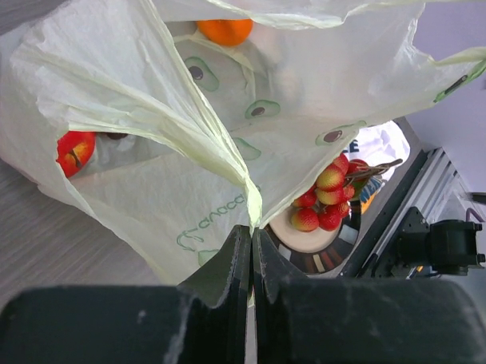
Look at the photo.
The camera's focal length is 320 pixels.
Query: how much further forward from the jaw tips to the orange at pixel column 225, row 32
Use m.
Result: Around 0.384 m forward.
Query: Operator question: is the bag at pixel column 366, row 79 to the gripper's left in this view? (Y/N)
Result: N
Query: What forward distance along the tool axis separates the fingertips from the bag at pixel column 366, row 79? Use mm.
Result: Estimated 248 mm.
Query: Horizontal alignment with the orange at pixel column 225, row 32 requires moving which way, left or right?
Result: I'm going with left.
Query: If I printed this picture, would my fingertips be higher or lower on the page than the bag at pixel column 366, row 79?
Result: In the picture, the fingertips appear lower than the bag at pixel column 366, row 79.
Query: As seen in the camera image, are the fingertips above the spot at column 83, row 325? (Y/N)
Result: Y.
